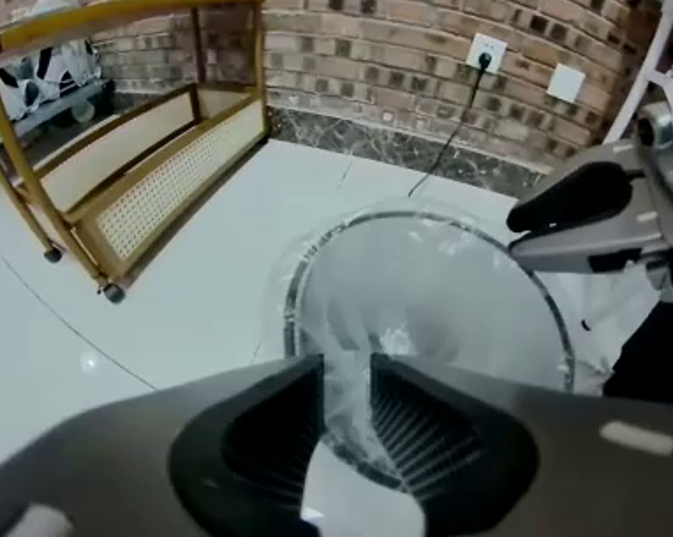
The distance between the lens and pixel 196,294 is 0.465 m.
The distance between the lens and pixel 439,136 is 0.691 m.
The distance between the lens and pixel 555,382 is 0.167 m.
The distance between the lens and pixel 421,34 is 0.489 m.
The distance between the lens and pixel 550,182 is 0.168 m.
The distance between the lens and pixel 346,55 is 0.582 m.
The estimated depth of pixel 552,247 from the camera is 0.144 m.
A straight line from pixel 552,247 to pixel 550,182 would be 0.067 m long.
